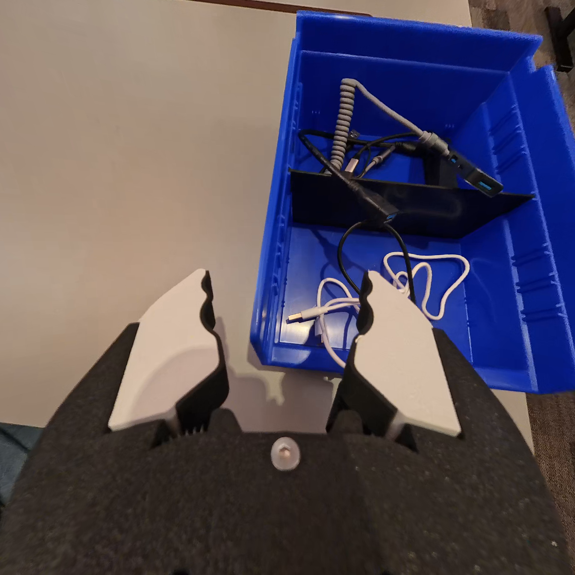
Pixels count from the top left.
How far off is the divided bin at (513, 280) from whoever took this picture? Reply in plain English.
=> In camera coordinates, the divided bin at (513, 280) has a depth of 201 millimeters.
How far is pixel (520, 372) from where the picture was taken? Reply in plain English.
=> Pixel (520, 372) sits 182 millimeters from the camera.
Is pixel (457, 279) more distant from the camera than 500 millimeters? Write 1 for yes and 0 for no.
=> 0
Say the depth of pixel (109, 30). Reply in plain English.
=> Along the camera's viewing axis, pixel (109, 30) is 340 millimeters out.
what is distance of pixel (8, 253) to the camera
Reply in plain English.
=> Pixel (8, 253) appears at a camera distance of 243 millimeters.
Pixel (19, 253) or pixel (480, 517), farther from camera? Reply in plain English.
=> Looking at pixel (19, 253) and pixel (480, 517), the one further back is pixel (19, 253).
Find the depth of pixel (294, 190). Reply in plain English.
=> The camera is separated from pixel (294, 190) by 213 millimeters.
